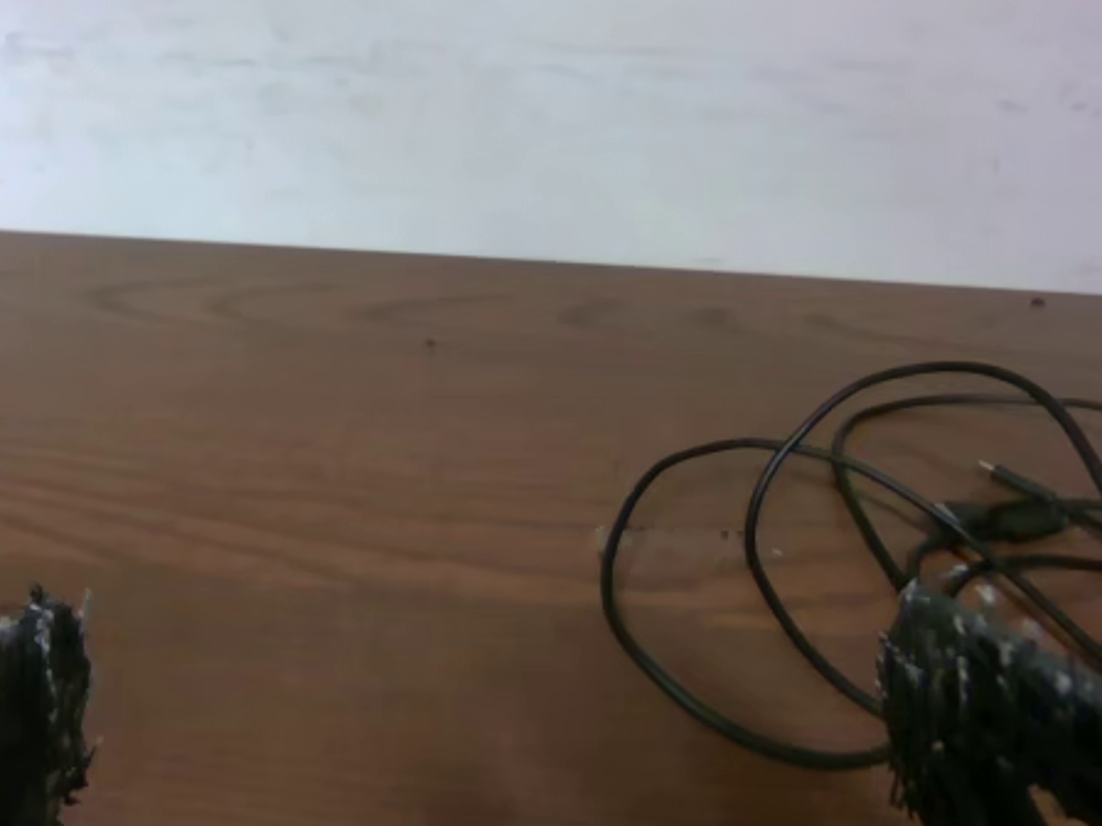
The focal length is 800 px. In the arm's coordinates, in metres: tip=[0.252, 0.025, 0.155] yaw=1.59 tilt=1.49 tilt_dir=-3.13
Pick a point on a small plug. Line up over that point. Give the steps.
Small plug: at (1022, 519)
Going straight down, the gripper lands: below the picture
Error right in the picture ≈ 0.247 m
Error up in the picture ≈ 0.215 m
Picture right, in the arm's axes = (cos(yaw), sin(yaw)) = (cos(1.59), sin(1.59)) = (-0.019, 1.000)
Picture up, in the arm's axes = (-sin(yaw), cos(yaw)) = (-1.000, -0.019)
Move = error right × picture right + error up × picture up = 0.247 × (-0.019, 1.000) + 0.215 × (-1.000, -0.019) = (-0.220, 0.243) m
Target = tip + move = (0.252, 0.025) + (-0.220, 0.243) = (0.032, 0.268) m
Distance to move = √((-0.220)² + 0.243²) = 0.328 m
Already lined up (within 0.02 m)? 0.328 ≥ 0.02, so no
